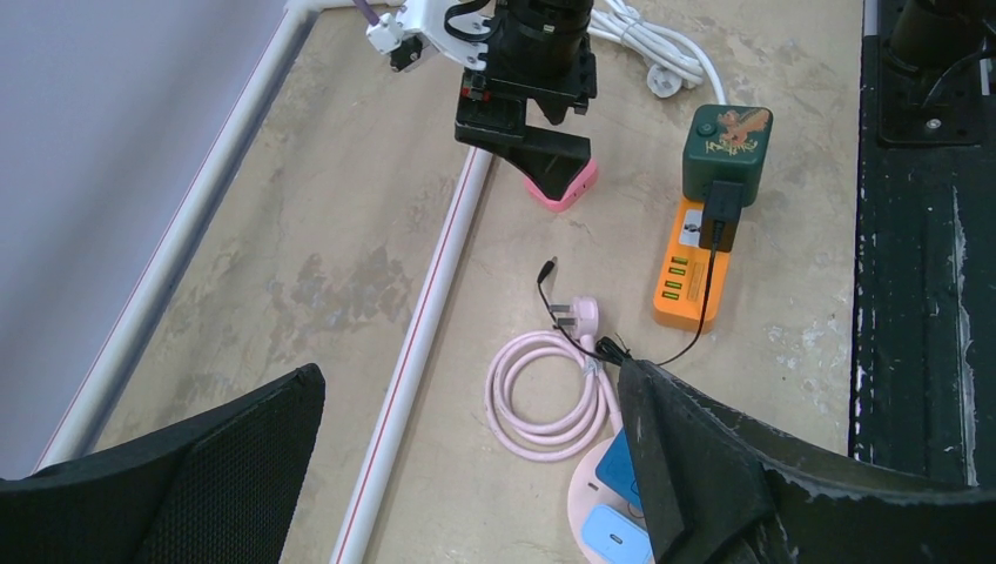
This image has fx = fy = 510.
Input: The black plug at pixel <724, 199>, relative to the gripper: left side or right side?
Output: right
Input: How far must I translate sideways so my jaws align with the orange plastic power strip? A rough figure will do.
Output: right 15 centimetres
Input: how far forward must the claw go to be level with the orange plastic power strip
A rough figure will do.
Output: about 18 centimetres
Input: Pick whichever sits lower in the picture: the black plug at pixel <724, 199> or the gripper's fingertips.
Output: the gripper's fingertips
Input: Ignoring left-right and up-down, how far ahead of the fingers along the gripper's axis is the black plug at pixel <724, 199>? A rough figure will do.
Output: about 21 centimetres
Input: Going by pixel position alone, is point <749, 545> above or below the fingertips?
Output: below
